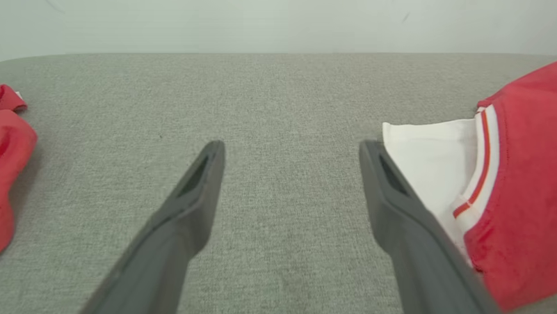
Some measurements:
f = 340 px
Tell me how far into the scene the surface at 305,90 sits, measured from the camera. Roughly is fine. 311 millimeters
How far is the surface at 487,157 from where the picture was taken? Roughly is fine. 216 millimeters
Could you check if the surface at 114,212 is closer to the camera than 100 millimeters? no
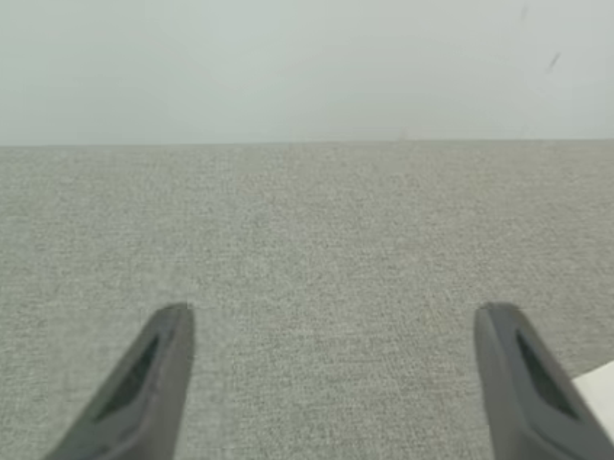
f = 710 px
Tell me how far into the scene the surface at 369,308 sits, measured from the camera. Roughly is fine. 245 millimeters
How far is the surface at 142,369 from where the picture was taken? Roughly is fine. 92 millimeters
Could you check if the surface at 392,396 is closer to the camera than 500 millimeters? yes
